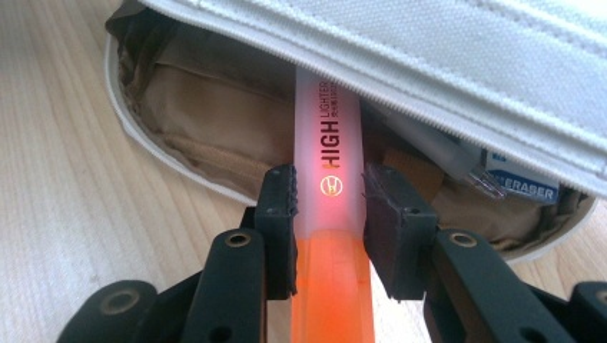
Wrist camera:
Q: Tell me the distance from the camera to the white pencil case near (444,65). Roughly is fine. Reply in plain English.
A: Judging by eye, the white pencil case near (444,65) is 8 cm from the camera.
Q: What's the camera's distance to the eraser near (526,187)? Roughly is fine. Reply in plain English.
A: The eraser near (526,187) has a depth from the camera of 13 cm.
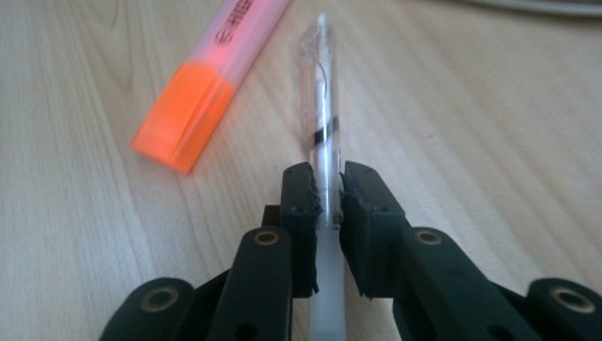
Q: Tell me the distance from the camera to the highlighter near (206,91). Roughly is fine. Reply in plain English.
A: Judging by eye, the highlighter near (206,91) is 12 cm from the camera.
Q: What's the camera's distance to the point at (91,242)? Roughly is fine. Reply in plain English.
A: The point at (91,242) has a depth from the camera of 11 cm.
